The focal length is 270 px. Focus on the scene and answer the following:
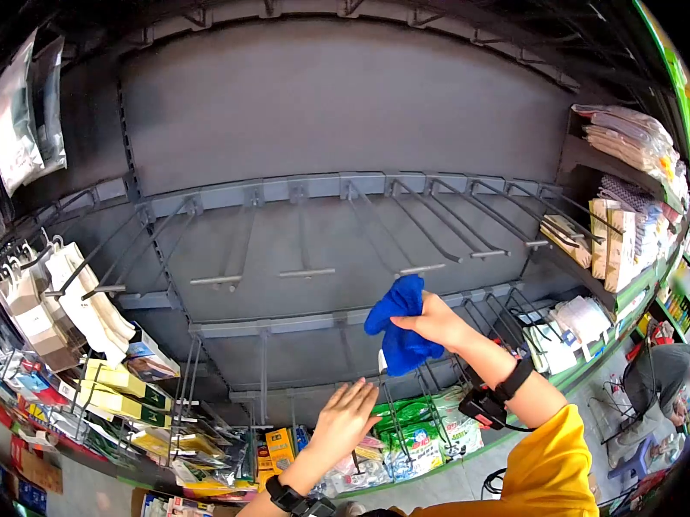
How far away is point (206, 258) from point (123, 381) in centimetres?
28.6

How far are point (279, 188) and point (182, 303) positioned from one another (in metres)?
0.345

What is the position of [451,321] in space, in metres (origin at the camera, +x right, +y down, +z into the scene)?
(0.134, 0.078, 0.309)

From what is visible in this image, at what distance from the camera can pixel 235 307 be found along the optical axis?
49.8cm

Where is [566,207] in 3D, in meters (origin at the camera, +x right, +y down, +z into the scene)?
(0.525, -0.119, 0.456)

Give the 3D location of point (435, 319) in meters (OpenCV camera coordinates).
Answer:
(0.114, 0.076, 0.314)

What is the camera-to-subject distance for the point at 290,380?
0.696 m

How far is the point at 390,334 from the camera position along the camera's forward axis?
1.242ft

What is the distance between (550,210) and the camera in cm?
47.4

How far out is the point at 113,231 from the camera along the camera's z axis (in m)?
0.319

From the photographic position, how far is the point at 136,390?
33.7 centimetres

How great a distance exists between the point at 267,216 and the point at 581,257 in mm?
690

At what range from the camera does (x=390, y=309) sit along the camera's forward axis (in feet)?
1.214

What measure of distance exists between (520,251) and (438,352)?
484mm

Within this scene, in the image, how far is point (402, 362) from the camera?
1.172ft

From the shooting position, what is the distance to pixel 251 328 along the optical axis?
20.51 inches
